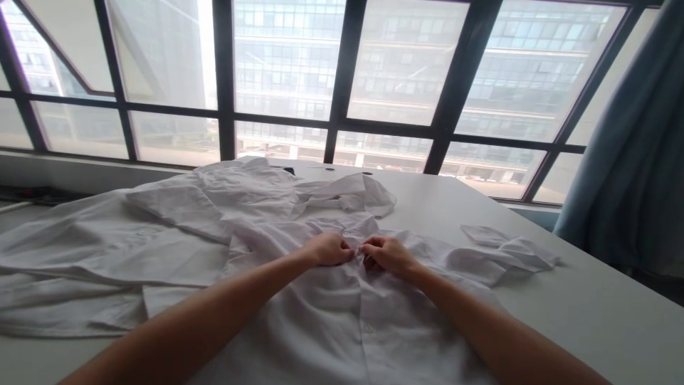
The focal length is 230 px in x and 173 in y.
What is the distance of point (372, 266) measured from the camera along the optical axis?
43.2 centimetres

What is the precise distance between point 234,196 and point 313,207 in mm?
222

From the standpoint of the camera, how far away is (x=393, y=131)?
62.26 inches

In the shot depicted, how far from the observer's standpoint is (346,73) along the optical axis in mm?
1388

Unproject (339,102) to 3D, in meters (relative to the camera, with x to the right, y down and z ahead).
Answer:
(-0.015, -0.806, 1.451)

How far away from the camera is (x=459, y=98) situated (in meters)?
1.557

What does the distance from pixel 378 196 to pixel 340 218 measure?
0.661 feet

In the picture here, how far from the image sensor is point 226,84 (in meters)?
1.500

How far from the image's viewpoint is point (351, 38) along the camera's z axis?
4.275 feet

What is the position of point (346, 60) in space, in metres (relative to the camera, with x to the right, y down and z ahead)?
(0.032, -1.131, 1.357)

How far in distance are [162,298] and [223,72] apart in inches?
72.76

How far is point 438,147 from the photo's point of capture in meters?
1.717

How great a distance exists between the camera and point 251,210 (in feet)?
1.901

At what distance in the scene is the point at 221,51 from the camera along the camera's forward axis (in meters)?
1.376

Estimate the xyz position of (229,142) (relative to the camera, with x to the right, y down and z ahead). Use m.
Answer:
(-0.923, -0.545, 1.780)
